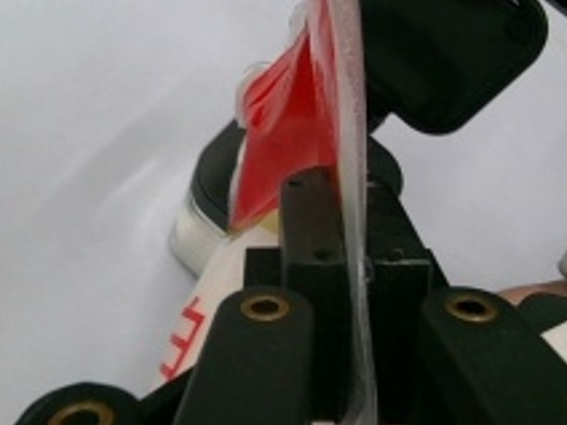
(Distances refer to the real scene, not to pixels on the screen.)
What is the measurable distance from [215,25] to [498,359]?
0.32 metres

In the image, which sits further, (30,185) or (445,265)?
(445,265)

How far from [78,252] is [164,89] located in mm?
104

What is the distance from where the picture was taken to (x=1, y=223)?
0.27m

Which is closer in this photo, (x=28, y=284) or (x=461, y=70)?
(x=461, y=70)

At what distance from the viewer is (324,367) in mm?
83

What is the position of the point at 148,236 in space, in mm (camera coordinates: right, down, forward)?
(-68, 12, 290)

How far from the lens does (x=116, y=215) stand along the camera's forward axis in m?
0.29

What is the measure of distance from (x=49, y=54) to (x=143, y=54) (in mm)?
50

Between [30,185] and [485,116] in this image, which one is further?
[485,116]

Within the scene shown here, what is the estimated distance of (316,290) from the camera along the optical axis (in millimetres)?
83

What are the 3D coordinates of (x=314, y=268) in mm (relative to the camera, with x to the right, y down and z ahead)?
(4, 8, 83)

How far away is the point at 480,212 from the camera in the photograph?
1.173ft

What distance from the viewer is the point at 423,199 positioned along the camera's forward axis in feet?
1.14

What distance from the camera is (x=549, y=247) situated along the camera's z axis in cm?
36.5

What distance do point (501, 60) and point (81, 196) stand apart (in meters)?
0.20

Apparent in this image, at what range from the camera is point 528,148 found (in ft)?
1.27

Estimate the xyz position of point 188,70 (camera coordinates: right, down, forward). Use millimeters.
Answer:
(-55, -81, 332)

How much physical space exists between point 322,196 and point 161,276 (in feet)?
0.63

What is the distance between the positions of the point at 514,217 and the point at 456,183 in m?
0.04

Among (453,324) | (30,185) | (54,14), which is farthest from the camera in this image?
(54,14)

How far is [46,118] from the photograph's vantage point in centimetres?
29.6

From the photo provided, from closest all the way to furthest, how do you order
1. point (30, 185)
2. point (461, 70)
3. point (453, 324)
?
point (453, 324)
point (461, 70)
point (30, 185)
